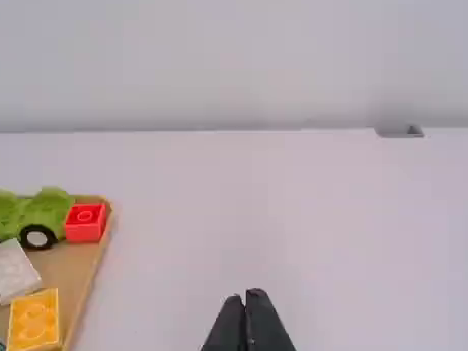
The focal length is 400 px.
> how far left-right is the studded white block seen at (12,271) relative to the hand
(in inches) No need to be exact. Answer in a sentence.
To line the gripper up with the studded white block seen at (12,271), it needs to move 8 in left.
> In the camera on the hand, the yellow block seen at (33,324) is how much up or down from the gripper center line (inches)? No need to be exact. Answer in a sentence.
To line the gripper up with the yellow block seen at (33,324) in its own frame, it must move 6 in down.
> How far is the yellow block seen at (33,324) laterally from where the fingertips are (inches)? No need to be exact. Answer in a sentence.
Relative to the jaws, the side-to-side position of the yellow block seen at (33,324) is 6 in left.
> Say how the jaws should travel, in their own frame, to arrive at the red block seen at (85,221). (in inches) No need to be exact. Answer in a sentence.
The gripper should go 6 in left, 5 in down and 9 in forward.
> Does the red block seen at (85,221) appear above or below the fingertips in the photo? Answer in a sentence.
The red block seen at (85,221) appears above the fingertips in the photo.
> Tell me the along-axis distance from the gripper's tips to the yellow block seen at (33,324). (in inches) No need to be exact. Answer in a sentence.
Projected onto the approach axis, the distance from the fingertips to the yellow block seen at (33,324) comes to 5 in.
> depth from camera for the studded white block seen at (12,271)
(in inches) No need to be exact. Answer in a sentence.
Seen from the camera, the studded white block seen at (12,271) lies at a depth of 13 in.
